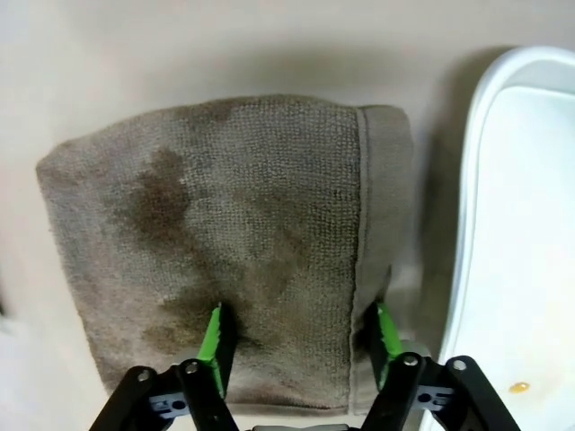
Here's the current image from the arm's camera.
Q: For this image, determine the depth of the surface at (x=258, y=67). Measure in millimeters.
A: Approximately 123mm
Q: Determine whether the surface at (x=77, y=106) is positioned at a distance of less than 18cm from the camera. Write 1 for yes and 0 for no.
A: 1
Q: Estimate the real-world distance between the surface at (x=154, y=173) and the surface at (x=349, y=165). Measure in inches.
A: Approximately 3.0in
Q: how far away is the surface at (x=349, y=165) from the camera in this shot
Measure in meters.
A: Approximately 0.116m
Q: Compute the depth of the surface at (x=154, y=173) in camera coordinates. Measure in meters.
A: Approximately 0.124m
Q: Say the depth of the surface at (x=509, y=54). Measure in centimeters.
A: Approximately 9.1cm
